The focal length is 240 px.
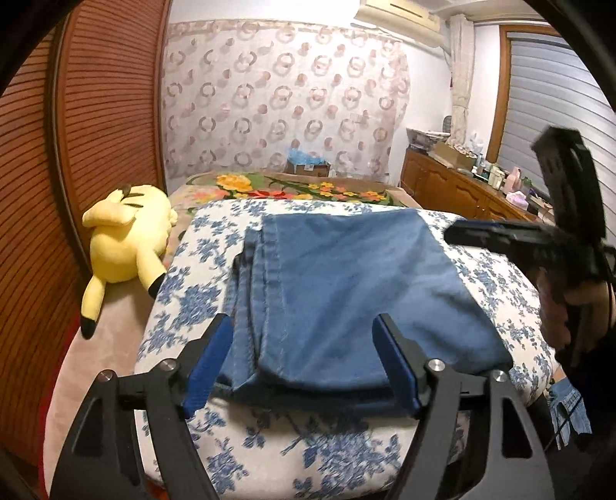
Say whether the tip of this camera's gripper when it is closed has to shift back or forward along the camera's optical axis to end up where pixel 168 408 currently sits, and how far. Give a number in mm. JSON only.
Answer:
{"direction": "back", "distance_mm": 81}

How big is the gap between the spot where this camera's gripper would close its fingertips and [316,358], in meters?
0.052

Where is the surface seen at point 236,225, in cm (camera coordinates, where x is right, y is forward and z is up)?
(-10.5, 36.8, 5.1)

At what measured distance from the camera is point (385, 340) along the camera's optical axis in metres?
0.093

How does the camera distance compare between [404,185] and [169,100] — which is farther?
[404,185]

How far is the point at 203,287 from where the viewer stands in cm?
25.3

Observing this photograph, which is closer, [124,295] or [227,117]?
[124,295]

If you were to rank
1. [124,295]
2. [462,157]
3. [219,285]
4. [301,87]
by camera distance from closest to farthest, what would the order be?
1. [219,285]
2. [124,295]
3. [462,157]
4. [301,87]

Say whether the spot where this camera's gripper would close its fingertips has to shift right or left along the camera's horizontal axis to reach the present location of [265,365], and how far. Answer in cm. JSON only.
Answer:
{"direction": "left", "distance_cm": 2.4}

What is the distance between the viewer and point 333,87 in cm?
162.4

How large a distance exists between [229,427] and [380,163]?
230.3 centimetres

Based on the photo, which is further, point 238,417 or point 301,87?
point 301,87

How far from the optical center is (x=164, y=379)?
6.1 cm

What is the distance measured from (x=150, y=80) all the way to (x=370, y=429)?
1318mm

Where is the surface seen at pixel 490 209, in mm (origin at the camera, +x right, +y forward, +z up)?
(1190, 1128, 304)

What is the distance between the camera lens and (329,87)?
5.320 feet

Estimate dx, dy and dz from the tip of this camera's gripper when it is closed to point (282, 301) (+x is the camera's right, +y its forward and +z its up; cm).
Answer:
(-1.7, 7.5, -0.4)

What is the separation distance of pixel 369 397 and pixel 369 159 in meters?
2.203

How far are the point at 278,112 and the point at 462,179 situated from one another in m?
1.537

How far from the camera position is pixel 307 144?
1.907 m

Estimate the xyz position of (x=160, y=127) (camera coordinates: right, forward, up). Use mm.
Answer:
(-715, 912, 659)

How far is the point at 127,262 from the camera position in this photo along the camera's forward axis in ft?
1.397

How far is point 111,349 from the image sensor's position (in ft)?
1.160

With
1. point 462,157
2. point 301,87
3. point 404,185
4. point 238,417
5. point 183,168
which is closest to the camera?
point 238,417

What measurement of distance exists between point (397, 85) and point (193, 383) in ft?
7.853

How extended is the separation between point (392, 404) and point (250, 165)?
6.842 ft

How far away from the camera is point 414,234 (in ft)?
0.889
